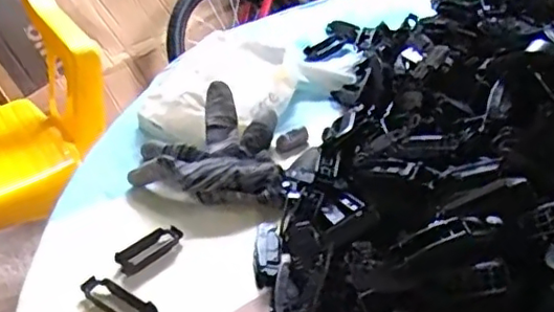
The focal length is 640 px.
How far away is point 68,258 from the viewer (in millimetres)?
463

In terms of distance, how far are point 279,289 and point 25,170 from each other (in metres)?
1.07

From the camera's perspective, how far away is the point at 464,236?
0.36 meters

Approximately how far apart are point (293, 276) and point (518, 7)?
10.32 inches

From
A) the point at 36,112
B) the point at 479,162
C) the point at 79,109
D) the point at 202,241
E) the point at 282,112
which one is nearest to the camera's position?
the point at 479,162

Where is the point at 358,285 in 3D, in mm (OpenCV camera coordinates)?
(46, 73, 364)

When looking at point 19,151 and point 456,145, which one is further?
point 19,151

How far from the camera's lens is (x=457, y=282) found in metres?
0.35

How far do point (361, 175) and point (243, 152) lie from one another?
10.2 cm

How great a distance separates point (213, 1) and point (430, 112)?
5.647 feet

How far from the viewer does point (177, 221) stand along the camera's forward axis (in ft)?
1.56

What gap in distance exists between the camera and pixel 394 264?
0.36 m

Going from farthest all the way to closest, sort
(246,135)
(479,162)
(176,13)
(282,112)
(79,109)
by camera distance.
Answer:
(176,13) > (79,109) > (282,112) > (246,135) > (479,162)

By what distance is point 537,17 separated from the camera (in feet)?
1.52

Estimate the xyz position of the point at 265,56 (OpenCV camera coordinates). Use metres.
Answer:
(-0.011, -0.096, 0.616)

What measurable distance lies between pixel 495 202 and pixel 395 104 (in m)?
0.19

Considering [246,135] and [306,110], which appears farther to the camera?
[306,110]

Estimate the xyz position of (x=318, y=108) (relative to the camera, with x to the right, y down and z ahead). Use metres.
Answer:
(0.040, -0.045, 0.615)

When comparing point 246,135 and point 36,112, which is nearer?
point 246,135

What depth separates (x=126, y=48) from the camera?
2.12m

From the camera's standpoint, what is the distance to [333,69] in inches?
25.80

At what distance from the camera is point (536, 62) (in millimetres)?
414

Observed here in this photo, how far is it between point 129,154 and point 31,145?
852 millimetres
